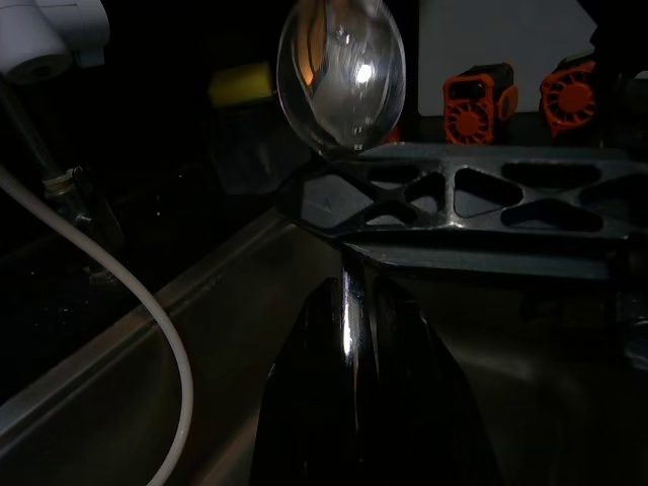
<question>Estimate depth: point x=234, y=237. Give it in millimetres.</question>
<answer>approx. 470 mm</answer>
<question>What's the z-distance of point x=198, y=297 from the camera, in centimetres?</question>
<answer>approx. 42 cm</answer>
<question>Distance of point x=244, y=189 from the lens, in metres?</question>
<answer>approx. 0.53 m</answer>
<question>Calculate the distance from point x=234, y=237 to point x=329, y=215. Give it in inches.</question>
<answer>approx. 15 in</answer>
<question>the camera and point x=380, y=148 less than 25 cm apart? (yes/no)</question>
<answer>yes</answer>
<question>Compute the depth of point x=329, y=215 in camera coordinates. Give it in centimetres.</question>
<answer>approx. 10 cm</answer>
